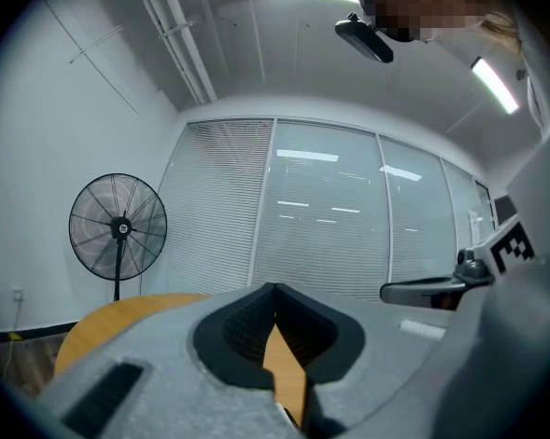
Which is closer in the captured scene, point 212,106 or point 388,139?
point 388,139

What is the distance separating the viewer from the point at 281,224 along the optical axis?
105.5cm

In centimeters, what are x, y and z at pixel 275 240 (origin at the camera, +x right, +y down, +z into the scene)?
(0.0, 15.9, 103.2)

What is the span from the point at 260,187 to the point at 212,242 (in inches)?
22.93

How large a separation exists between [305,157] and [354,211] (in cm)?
62.2

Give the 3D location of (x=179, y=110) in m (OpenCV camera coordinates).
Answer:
(-1.287, -1.469, 1.371)

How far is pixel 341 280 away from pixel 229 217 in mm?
982

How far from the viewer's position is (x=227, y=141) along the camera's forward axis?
1.246 m

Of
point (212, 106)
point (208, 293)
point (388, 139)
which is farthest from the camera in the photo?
point (212, 106)

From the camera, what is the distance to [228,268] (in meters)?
0.996

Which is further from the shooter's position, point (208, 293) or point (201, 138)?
point (201, 138)

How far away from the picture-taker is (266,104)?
132.9cm

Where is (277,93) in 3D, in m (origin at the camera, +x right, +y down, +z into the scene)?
(0.039, -1.550, 1.368)

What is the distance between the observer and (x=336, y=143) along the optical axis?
3.895 ft

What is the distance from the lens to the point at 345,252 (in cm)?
99.0

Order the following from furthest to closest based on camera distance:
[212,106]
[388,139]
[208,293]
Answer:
[212,106], [388,139], [208,293]

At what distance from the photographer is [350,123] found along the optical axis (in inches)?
48.36

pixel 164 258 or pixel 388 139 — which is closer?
pixel 164 258

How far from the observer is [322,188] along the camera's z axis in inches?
43.24

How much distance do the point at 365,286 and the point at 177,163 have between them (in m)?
2.049

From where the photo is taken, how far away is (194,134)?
4.246 ft

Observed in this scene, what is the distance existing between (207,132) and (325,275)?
1774 mm

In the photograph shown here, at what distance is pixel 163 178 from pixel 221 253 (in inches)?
40.29
